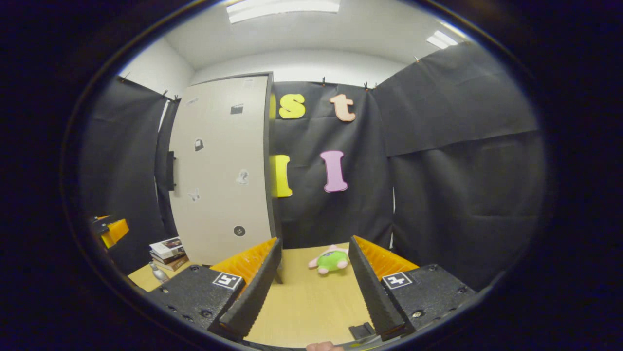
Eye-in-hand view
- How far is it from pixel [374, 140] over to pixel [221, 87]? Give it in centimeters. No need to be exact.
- roughly 129 cm
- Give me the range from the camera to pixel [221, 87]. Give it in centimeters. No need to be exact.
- roughly 49 cm
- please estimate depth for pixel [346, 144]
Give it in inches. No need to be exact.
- roughly 51 in
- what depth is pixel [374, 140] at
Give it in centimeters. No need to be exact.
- roughly 133 cm
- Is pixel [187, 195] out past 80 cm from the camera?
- nope
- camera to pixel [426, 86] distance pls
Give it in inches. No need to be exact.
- roughly 26 in
